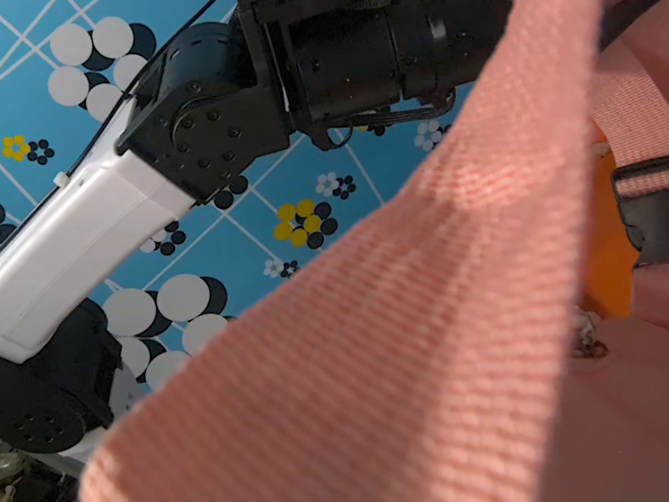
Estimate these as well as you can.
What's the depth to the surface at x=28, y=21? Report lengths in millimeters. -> ~600 millimeters.
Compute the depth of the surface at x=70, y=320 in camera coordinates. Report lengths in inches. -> ~16.9 inches.
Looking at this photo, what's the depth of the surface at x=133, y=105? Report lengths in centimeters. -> ~31.3 centimeters.
